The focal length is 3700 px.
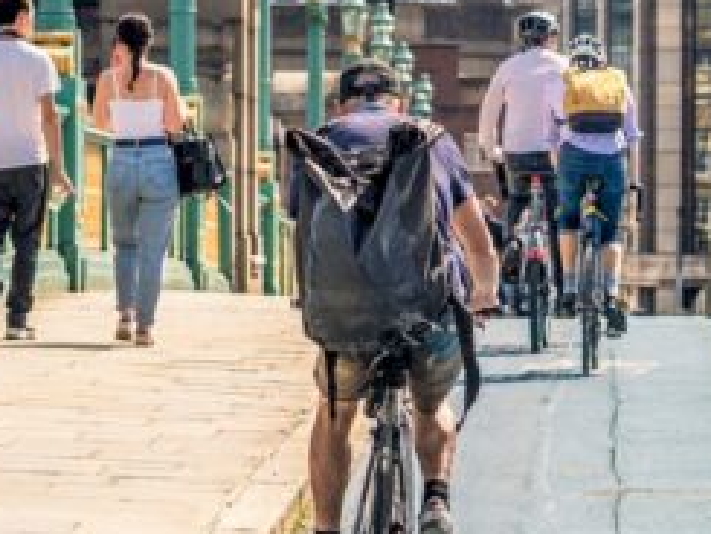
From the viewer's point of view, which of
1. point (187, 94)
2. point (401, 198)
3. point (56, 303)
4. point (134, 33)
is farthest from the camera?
point (187, 94)

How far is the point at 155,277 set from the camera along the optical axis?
20036 mm

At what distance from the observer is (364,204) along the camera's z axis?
9961mm

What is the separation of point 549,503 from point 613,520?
594 mm

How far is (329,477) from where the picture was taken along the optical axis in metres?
10.6

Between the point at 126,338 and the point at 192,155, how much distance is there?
1067 mm

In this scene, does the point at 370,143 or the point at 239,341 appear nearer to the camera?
the point at 370,143

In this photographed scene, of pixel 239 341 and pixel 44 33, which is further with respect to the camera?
pixel 44 33

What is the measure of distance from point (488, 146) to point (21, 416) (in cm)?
519

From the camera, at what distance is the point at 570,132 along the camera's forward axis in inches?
800

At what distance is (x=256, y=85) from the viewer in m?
42.0

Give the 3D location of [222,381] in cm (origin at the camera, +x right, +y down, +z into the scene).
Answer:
(-65, 56, 1797)

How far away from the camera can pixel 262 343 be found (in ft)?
68.6

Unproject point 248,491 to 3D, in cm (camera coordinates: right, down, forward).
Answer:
(-38, 80, 1308)

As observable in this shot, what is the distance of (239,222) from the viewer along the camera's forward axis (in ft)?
135

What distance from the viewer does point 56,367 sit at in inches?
717

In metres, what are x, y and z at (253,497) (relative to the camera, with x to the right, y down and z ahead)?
(-0.35, 0.80, 12.90)

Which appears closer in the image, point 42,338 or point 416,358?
point 416,358

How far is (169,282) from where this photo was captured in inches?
1301

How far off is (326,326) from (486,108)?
10.8 meters

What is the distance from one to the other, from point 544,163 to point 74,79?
22.8 ft

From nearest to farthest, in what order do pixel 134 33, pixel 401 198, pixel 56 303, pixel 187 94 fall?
pixel 401 198 < pixel 134 33 < pixel 56 303 < pixel 187 94

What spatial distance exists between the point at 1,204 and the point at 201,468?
19.0 ft
